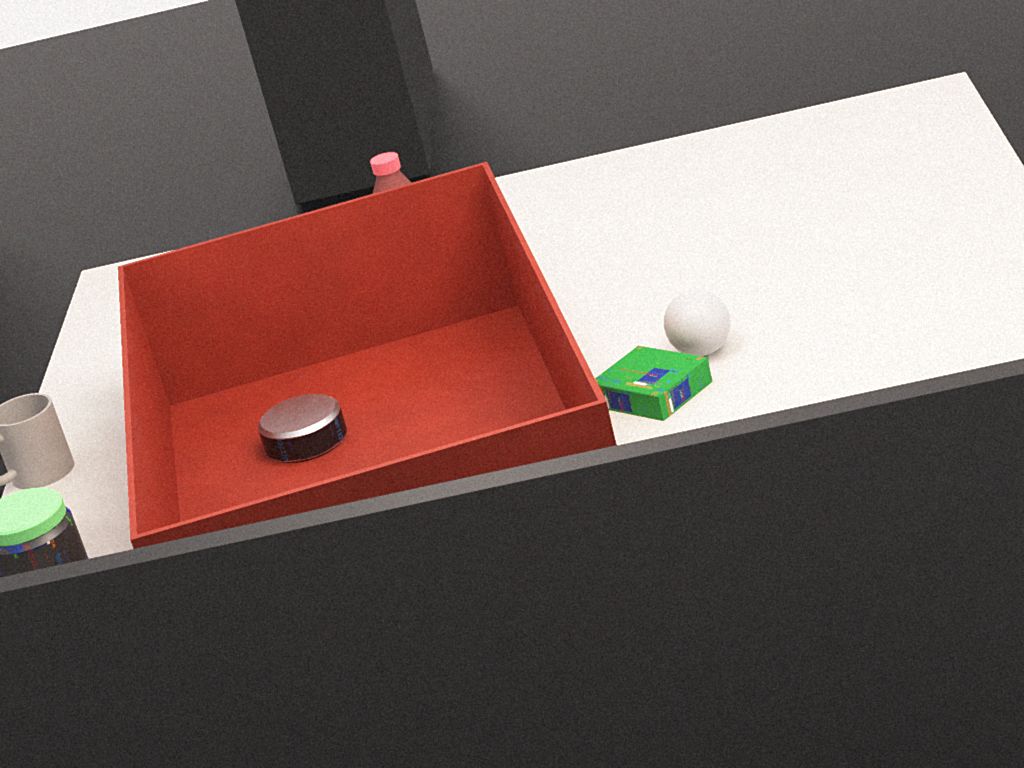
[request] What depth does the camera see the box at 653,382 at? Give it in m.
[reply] The photo places the box at 653,382 at a depth of 2.17m.
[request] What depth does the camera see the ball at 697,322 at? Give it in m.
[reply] The photo places the ball at 697,322 at a depth of 2.22m.
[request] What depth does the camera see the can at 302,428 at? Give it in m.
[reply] The photo places the can at 302,428 at a depth of 2.23m.
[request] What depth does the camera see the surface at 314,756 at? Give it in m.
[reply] The photo places the surface at 314,756 at a depth of 1.54m.
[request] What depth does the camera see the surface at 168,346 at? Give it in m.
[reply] The photo places the surface at 168,346 at a depth of 2.40m.
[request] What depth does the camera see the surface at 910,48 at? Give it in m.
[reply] The photo places the surface at 910,48 at a depth of 4.87m.
